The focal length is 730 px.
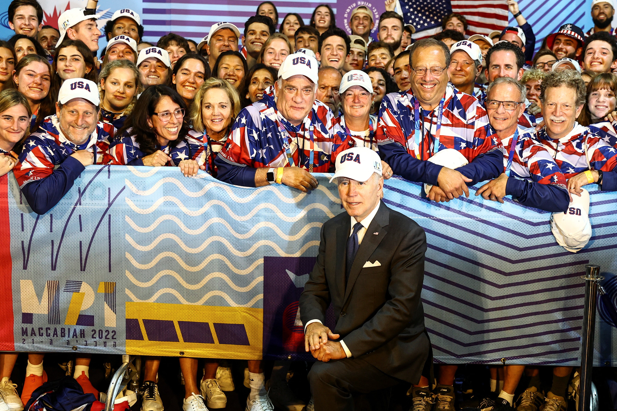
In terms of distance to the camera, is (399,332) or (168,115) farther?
(168,115)

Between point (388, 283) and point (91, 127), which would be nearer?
point (388, 283)

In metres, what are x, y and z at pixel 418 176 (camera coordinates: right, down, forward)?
(0.68, -0.18, 4.46)

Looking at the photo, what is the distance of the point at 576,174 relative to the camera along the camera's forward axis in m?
4.53

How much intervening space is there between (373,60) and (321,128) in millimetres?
2657

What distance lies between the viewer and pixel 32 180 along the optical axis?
4528mm

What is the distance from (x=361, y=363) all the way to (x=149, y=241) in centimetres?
164

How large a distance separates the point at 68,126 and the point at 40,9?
3.59 m

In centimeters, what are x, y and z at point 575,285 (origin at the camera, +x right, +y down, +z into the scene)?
(166, 50, 445)

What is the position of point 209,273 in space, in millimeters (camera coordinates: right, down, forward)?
(-620, 425, 4569)

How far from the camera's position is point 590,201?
439 cm

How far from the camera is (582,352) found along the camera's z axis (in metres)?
4.15

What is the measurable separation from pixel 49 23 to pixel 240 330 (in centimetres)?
755

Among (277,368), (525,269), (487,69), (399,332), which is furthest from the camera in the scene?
(487,69)

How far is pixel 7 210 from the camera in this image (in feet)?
15.1

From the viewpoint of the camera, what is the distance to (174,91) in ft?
16.3

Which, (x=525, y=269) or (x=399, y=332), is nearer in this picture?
(x=399, y=332)

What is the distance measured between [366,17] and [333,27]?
1408 mm

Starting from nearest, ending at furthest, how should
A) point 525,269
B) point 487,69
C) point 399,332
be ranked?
1. point 399,332
2. point 525,269
3. point 487,69

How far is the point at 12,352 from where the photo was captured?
15.6 ft

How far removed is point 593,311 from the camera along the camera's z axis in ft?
13.5

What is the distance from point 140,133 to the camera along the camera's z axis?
4.97 meters

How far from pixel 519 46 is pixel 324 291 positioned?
3.51 meters
